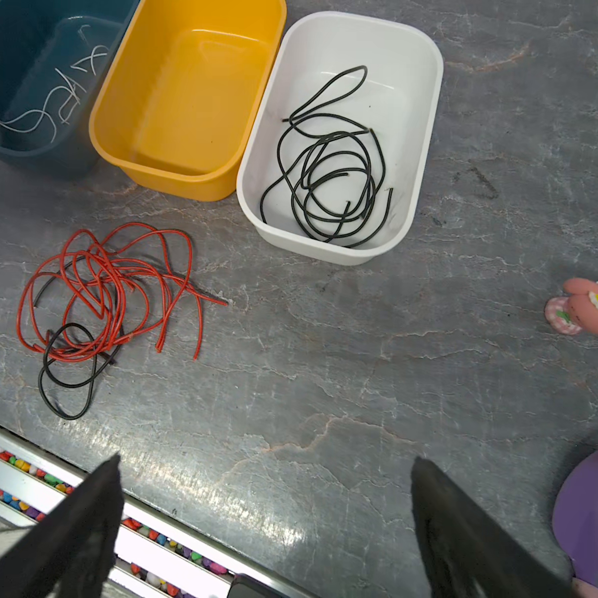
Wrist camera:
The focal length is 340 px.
(1) up/down in my cam frame to face the yellow bin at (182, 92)
Solution: up
(2) In the wrist view, how should the gripper be shifted to sit in line with the white rectangular plastic tub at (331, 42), in mm? A rough figure will do. Just the number. Count right and down as positive.
Solution: (78, -148)
(3) How far off is the yellow bin from whoever took this picture, in mm? A rough figure will do. Just the number.
Solution: 415
